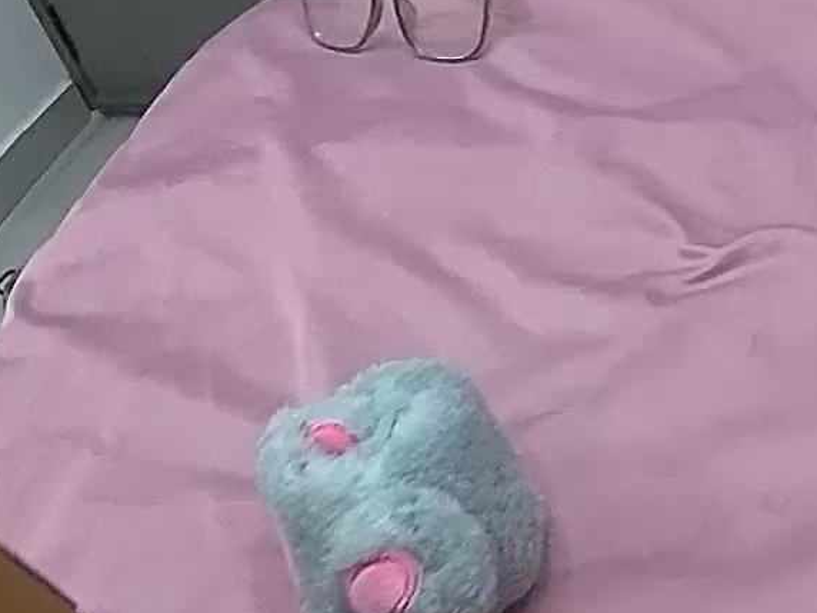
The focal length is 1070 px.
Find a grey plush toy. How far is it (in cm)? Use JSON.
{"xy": [403, 500], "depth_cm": 28.2}
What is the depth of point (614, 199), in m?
0.415
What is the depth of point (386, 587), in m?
0.281
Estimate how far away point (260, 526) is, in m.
0.369
